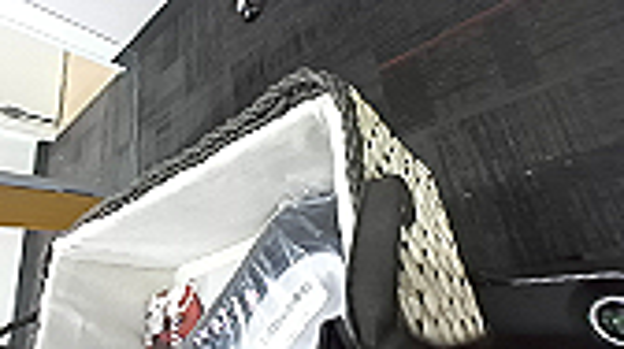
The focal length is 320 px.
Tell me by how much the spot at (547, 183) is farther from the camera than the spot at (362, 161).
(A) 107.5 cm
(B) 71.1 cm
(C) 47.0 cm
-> (C)
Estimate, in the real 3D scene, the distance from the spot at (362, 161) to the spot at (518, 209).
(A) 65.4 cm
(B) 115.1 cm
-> (A)
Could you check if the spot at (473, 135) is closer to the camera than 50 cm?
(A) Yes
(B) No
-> (B)
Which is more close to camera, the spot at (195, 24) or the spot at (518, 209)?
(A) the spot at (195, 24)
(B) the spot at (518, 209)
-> (B)
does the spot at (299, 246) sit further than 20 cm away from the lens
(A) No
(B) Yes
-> (B)
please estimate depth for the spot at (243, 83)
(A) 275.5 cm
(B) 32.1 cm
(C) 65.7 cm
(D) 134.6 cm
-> (D)
